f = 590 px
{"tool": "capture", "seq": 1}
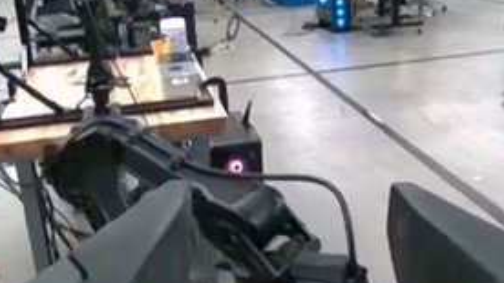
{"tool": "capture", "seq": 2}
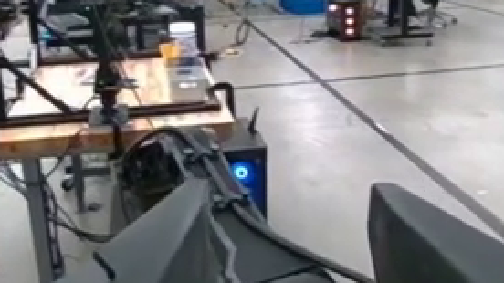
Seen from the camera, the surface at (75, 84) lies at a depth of 2.40 metres.
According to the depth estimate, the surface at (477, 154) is 3.76 metres from the camera.
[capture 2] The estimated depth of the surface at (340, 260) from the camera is 2.70 metres.
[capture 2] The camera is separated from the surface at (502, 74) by 5.26 metres.
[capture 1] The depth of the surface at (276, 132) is 4.09 metres.
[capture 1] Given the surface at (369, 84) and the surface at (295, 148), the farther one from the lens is the surface at (369, 84).
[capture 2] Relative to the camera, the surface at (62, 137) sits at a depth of 1.85 metres.
